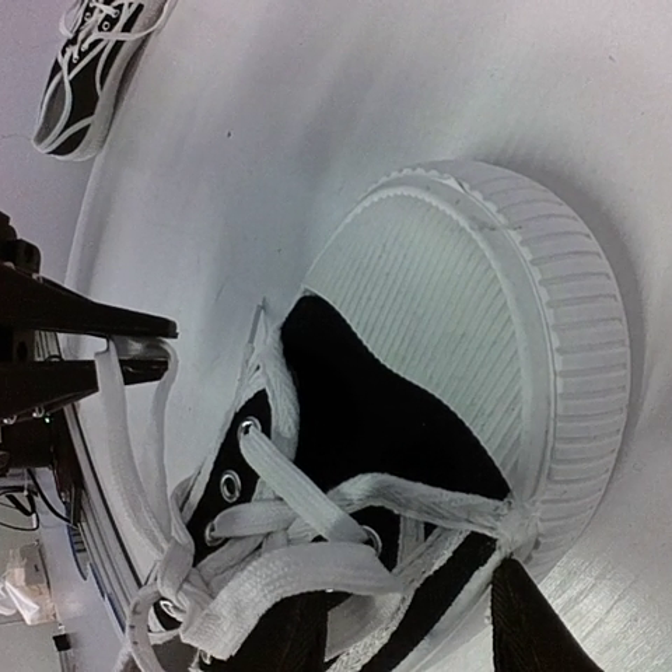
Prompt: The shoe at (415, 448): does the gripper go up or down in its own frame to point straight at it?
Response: up

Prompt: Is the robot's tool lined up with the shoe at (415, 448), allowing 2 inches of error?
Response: yes

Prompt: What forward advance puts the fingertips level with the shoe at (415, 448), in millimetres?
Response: approx. 15 millimetres

